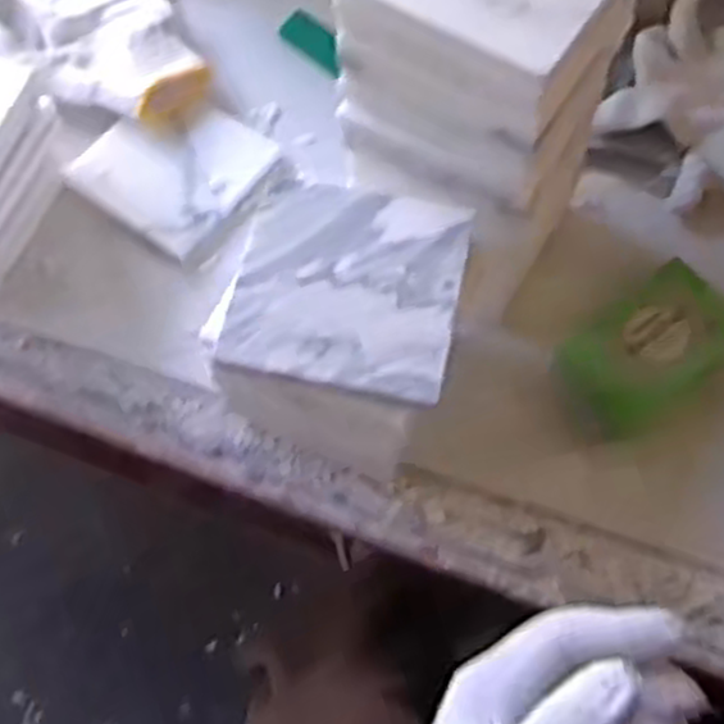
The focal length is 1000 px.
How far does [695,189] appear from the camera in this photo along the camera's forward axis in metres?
0.616

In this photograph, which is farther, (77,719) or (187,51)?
(77,719)

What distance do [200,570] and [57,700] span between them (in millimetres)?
240

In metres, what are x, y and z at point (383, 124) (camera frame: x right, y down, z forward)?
(0.010, -0.111, 0.465)

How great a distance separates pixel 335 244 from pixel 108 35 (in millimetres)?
323

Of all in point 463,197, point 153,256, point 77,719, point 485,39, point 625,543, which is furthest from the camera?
point 77,719

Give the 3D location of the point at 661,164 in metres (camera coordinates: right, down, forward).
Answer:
(0.193, -0.127, 0.641)

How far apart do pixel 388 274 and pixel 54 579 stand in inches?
41.94

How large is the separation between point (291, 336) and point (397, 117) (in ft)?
0.368

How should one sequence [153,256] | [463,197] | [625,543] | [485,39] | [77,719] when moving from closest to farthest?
[485,39] → [463,197] → [625,543] → [153,256] → [77,719]

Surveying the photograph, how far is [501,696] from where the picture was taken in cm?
41.3

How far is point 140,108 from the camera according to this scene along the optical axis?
2.094 feet

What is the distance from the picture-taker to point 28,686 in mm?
1333

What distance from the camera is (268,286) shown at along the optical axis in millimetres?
454

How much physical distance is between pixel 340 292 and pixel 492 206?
0.272 feet

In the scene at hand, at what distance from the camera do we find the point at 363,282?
1.491ft

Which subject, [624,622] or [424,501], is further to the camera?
[424,501]

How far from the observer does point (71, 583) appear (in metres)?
1.368

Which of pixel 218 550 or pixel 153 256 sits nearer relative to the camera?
pixel 153 256

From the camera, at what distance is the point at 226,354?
1.453ft

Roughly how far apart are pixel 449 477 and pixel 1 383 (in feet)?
0.883

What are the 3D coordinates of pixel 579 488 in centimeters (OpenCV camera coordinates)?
(11.8, 6.8, 55.0)

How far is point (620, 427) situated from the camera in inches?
21.68
